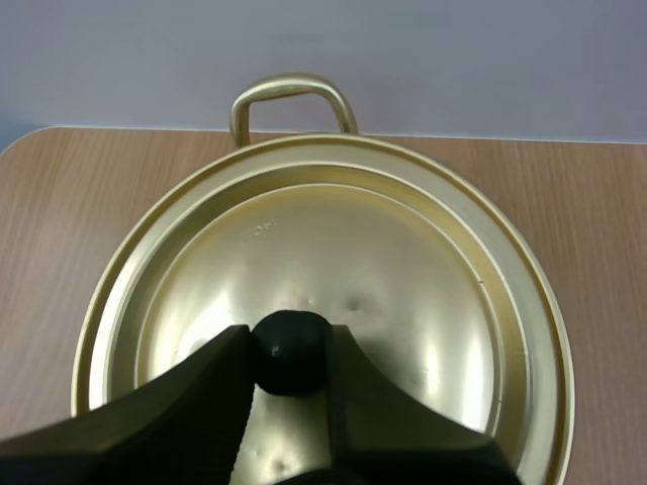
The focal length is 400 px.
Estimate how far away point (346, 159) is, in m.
0.153
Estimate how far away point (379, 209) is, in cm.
15.4
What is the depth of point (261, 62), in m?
0.196
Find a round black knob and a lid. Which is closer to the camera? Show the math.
Round black knob: at (288, 338), depth: about 11.7 cm
Lid: at (347, 227), depth: about 15.3 cm
Comparison: 11.7 < 15.3
Closer to the camera: round black knob
